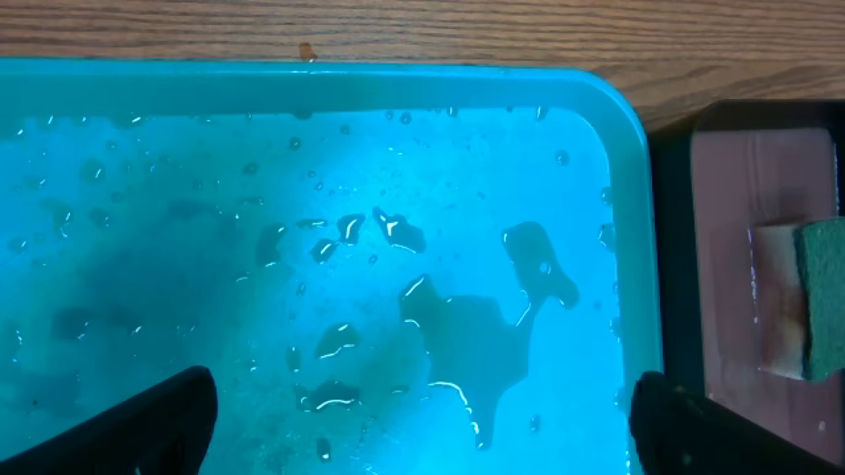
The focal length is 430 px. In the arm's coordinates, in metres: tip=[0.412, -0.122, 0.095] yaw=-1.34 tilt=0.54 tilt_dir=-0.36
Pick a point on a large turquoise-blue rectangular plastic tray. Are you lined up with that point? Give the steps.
Large turquoise-blue rectangular plastic tray: at (353, 232)
Where the gripper would land: (351, 312)
Offset right in the image ~ 0.000 m
Offset up in the image ~ 0.035 m
Image right, in the arm's axes = (cos(yaw), sin(yaw)) = (cos(-1.34), sin(-1.34)) = (0.229, -0.973)
Image up, in the arm's axes = (-sin(yaw), cos(yaw)) = (0.973, 0.229)
Move = offset right * image right + offset up * image up = 0.000 * (0.229, -0.973) + 0.035 * (0.973, 0.229) = (0.034, 0.008) m
New position = tip + move = (0.412, -0.122) + (0.034, 0.008) = (0.446, -0.114) m
Distance to move = sqrt(0.034**2 + 0.008**2) = 0.035 m
Lined up (within 0.02 m)? 0.035 >= 0.02, so no
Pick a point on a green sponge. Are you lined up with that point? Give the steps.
Green sponge: at (820, 236)
Where the gripper would land: (351, 312)
Offset right in the image ~ 0.263 m
Offset up in the image ~ 0.035 m
Image right, in the arm's axes = (cos(yaw), sin(yaw)) = (cos(-1.34), sin(-1.34)) = (0.229, -0.973)
Image up, in the arm's axes = (-sin(yaw), cos(yaw)) = (0.973, 0.229)
Move = offset right * image right + offset up * image up = 0.263 * (0.229, -0.973) + 0.035 * (0.973, 0.229) = (0.094, -0.248) m
New position = tip + move = (0.412, -0.122) + (0.094, -0.248) = (0.506, -0.370) m
Distance to move = sqrt(0.094**2 + (-0.248)**2) = 0.265 m
Lined up (within 0.02 m)? 0.265 >= 0.02, so no
